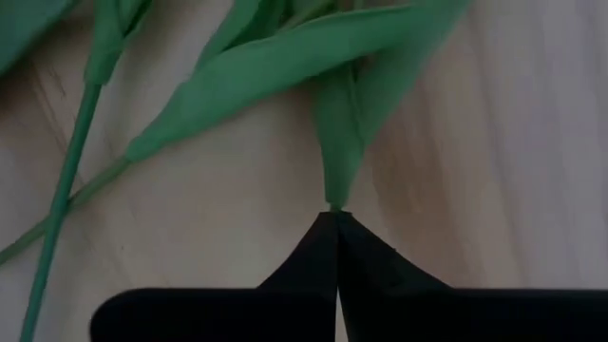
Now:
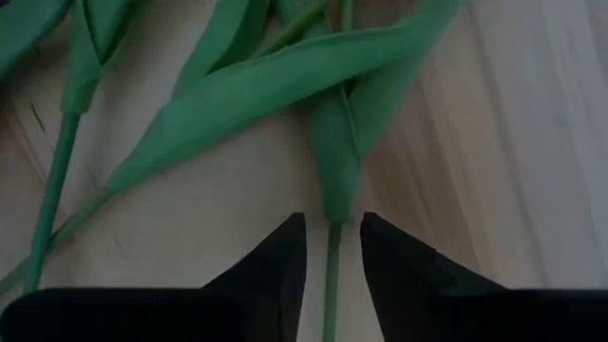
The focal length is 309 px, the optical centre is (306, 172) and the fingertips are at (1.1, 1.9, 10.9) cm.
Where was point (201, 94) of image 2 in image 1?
[222, 71]
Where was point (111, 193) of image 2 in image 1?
[128, 162]
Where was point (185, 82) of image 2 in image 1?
[208, 55]
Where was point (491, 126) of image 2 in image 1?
[485, 125]
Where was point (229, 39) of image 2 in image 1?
[249, 19]
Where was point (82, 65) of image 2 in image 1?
[105, 35]
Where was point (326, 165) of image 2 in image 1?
[331, 148]
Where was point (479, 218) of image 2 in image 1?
[465, 213]
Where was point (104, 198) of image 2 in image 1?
[122, 166]
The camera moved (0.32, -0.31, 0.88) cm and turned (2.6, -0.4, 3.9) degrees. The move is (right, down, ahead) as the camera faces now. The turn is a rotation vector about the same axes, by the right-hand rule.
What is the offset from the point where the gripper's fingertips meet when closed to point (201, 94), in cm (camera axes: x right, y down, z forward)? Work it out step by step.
Same point in image 1: (222, 71)
Lens distortion: small
With the camera's turn undone = (222, 71) rotated by (-2.6, 0.4, -3.9) degrees = (219, 92)
Shift in x = 219 − 201 = 18 px
Pixels from centre = 219 − 306 = -87 px
Depth = (focal length × move right − pixels from centre × move ahead) / shift = (309 × 0.32 − (-87) × 0.88) / 18 = (98.88 − (-76.56)) / 18 = 175.44 / 18 = 9.7 cm
Right of the camera = (x − centre x) × depth / focal length = (201 − 306) × 9.7 / 309 = -3.3 cm
Down from the camera = (y − centre y) × depth / focal length = (94 − 172) × 9.7 / 309 = -2.4 cm
Offset = (right, down, depth) − fingertips = (-3.3, -2.4, 9.7) − (1.1, 1.9, 10.9) = (-4.4, -4.3, -1.2) cm
If I closed now, would that point be between the fingertips? no
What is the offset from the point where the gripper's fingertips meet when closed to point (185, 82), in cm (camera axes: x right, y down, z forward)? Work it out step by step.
Same point in image 1: (208, 55)
Lens distortion: small
With the camera's turn undone = (208, 55) rotated by (-2.6, 0.4, -3.9) degrees = (205, 78)
Shift in x = 205 − 185 = 20 px
Pixels from centre = 205 − 306 = -101 px
Depth = (focal length × move right − pixels from centre × move ahead) / shift = (309 × 0.32 − (-101) × 0.88) / 20 = (98.88 − (-88.88)) / 20 = 187.76 / 20 = 9.4 cm
Right of the camera = (x − centre x) × depth / focal length = (185 − 306) × 9.4 / 309 = -3.7 cm
Down from the camera = (y − centre y) × depth / focal length = (82 − 172) × 9.4 / 309 = -2.7 cm
Offset = (right, down, depth) − fingertips = (-3.7, -2.7, 9.4) − (1.1, 1.9, 10.9) = (-4.8, -4.6, -1.5) cm
If I closed now, would that point be between the fingertips? no
